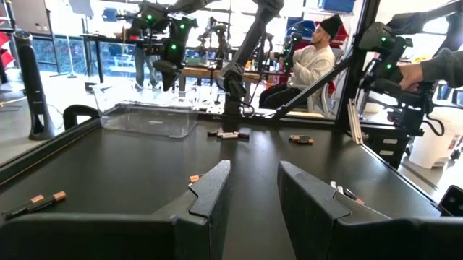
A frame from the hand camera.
Should you shift left or right to be lined up with the dark copper-tipped battery at pixel (15,212)?

Left

how far forward along the gripper's axis is the dark copper-tipped battery at pixel (15,212) relative to the finger tips
Report lengths in centimetres.

Around 16.7 cm

